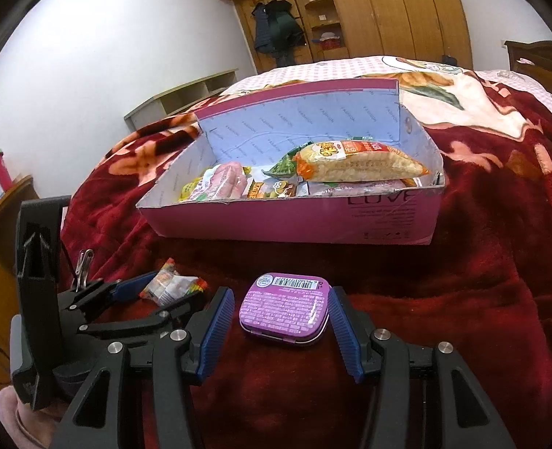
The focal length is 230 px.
Distance of the purple tin near (286, 308) from the lens? Report lengths in m. Leave out the unit.
Answer: 0.132
Find the real distance, not the image one, between the purple tin near (286, 308) and the spot at (399, 241). Report lengths in m. Leave out the unit.
Answer: 0.091
How far does the spot at (220, 246) sit from the spot at (392, 231)? Report lengths in m. Leave out the unit.
Answer: 0.142
